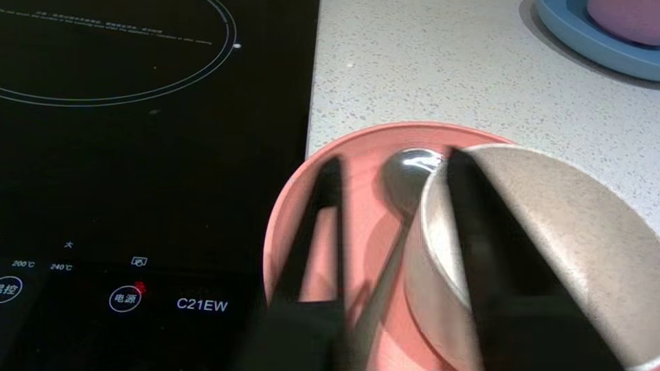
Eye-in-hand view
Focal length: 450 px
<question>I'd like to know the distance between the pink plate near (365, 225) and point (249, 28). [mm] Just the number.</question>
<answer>212</answer>
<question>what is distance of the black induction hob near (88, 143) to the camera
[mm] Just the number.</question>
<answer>250</answer>
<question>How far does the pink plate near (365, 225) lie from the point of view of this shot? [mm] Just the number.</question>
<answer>226</answer>
